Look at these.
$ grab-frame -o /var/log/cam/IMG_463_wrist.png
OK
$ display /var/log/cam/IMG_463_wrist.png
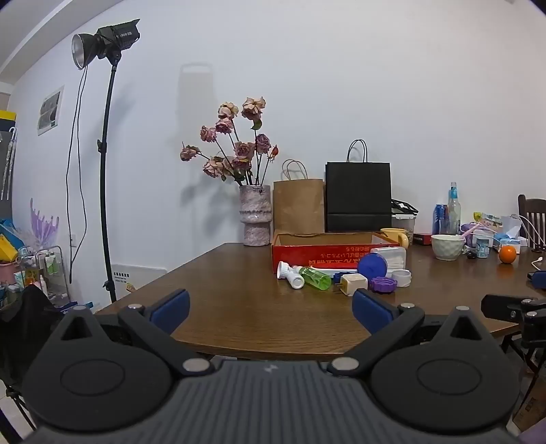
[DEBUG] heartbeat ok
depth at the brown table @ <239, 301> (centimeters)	45.3
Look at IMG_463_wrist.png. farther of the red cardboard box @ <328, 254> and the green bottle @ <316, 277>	red cardboard box
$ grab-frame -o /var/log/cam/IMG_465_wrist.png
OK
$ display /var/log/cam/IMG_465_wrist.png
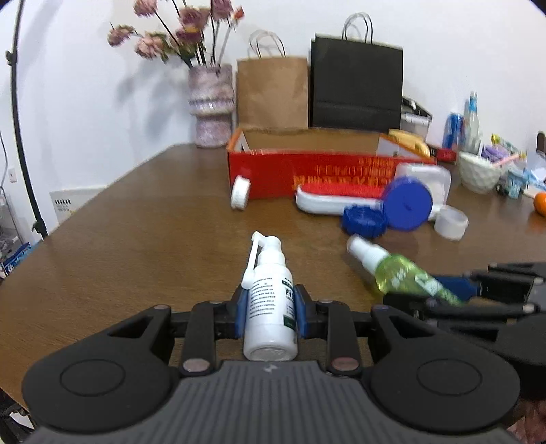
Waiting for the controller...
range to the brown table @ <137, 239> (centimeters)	26.9
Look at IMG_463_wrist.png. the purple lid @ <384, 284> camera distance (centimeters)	44.7
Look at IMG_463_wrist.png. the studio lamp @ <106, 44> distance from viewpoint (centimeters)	68.6
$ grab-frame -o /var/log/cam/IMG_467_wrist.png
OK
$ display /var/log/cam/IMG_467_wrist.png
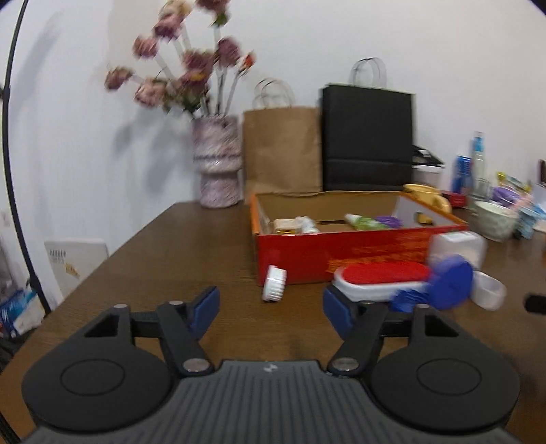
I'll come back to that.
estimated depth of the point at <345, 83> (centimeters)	63.6
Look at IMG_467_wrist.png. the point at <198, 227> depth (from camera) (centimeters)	52.0
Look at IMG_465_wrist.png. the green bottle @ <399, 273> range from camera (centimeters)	16.9
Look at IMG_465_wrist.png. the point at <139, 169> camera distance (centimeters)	51.5
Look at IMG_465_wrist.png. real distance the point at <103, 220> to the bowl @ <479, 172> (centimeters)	70.7
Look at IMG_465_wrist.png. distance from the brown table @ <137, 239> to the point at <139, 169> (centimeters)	32.1
